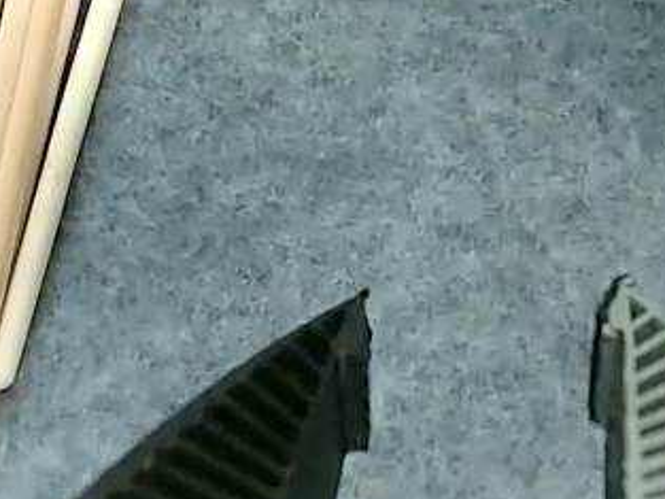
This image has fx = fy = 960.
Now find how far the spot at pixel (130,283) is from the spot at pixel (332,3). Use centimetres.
Approx. 6.7 centimeters.
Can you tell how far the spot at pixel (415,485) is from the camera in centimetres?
Approx. 18.1 centimeters.
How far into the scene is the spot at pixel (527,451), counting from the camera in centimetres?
Approx. 17.8 centimeters.
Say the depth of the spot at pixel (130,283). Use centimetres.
Approx. 19.0 centimeters.
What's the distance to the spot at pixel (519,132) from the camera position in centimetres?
Approx. 17.9 centimeters.
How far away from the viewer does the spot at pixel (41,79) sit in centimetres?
Approx. 18.7 centimeters.
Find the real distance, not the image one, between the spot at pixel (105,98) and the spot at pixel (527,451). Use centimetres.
Approx. 10.5 centimeters.
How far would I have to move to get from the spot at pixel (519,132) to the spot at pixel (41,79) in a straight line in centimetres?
Approx. 9.1 centimeters.
